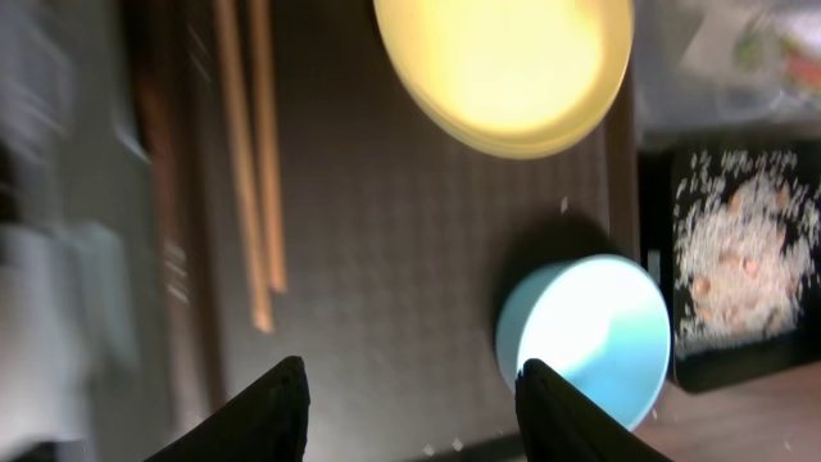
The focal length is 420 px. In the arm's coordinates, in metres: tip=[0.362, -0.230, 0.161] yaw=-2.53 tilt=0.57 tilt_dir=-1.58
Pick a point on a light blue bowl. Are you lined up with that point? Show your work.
Light blue bowl: pixel (585, 321)
Spot straight below the gripper: (316, 287)
Error right in the picture: about 0.193 m
Error up in the picture: about -0.031 m
Picture right, in the arm's axes = (cos(yaw), sin(yaw)) = (cos(-2.53), sin(-2.53)) = (-0.819, -0.574)
Picture up, in the arm's axes = (-sin(yaw), cos(yaw)) = (0.574, -0.819)
Move = error right * picture right + error up * picture up = 0.193 * (-0.819, -0.574) + (-0.031) * (0.574, -0.819) = (-0.176, -0.085) m
New position = tip + move = (0.362, -0.230) + (-0.176, -0.085) = (0.186, -0.315) m
Length of the move = sqrt((-0.176)^2 + (-0.085)^2) = 0.195 m
Lined up (within 0.02 m)? 0.195 >= 0.02, so no
